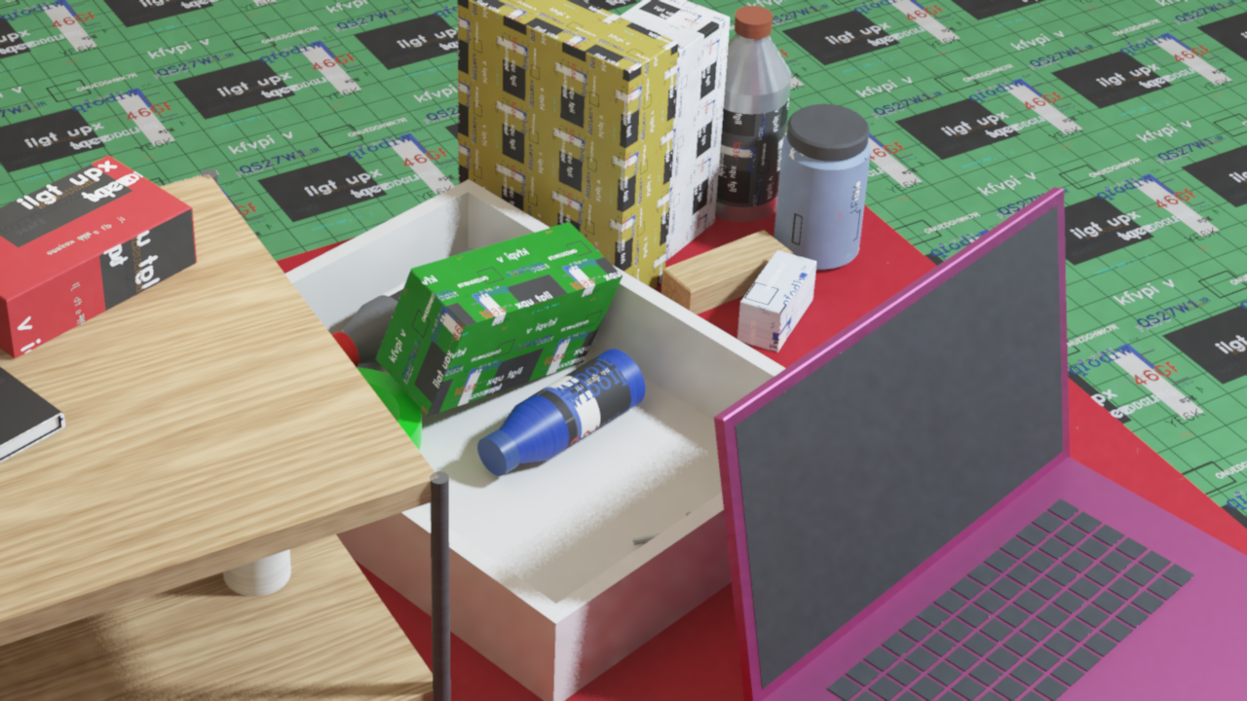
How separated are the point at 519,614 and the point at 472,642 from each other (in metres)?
0.070

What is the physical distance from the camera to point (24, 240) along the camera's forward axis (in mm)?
1330

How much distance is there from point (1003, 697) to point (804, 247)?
48.9 centimetres

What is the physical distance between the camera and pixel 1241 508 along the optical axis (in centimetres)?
319.2

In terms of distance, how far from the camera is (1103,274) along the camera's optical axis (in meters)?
3.601

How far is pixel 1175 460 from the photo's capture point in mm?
3266

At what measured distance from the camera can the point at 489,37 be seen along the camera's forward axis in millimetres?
1841

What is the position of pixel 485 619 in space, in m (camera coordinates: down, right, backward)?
(0.174, -0.089, -1.575)

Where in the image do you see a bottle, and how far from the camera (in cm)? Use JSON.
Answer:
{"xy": [752, 120], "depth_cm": 194.5}

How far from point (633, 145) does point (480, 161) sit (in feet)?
0.525

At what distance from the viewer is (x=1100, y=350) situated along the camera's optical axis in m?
3.453

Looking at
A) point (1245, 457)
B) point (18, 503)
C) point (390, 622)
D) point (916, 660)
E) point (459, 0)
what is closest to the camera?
point (18, 503)

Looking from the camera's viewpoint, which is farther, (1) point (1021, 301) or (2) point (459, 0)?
(2) point (459, 0)

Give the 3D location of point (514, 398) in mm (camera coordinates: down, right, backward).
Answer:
(36, -81, -1806)

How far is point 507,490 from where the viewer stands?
5.655ft

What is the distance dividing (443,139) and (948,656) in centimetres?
234.1

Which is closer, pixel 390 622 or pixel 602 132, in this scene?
pixel 390 622

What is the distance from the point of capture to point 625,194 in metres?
1.829
